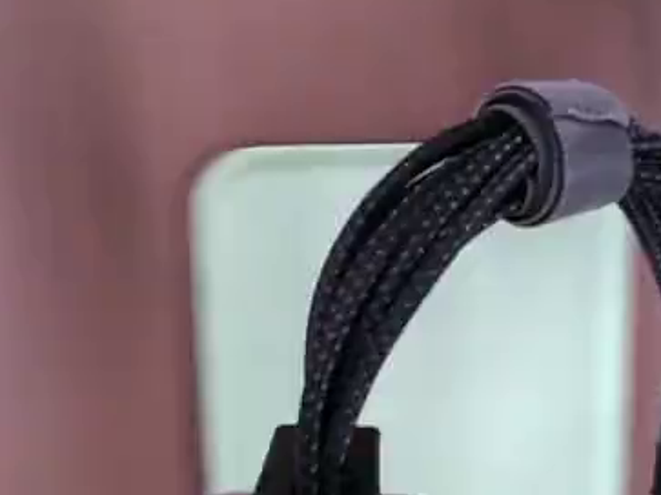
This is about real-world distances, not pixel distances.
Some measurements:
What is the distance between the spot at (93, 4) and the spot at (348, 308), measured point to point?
about 30.8 centimetres
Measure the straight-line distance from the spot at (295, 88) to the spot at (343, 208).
about 7.3 centimetres
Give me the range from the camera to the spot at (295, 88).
about 39.8 centimetres
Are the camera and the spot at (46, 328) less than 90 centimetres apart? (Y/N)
Y
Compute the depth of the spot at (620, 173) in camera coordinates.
about 13.9 centimetres
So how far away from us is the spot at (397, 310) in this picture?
about 13.7 centimetres
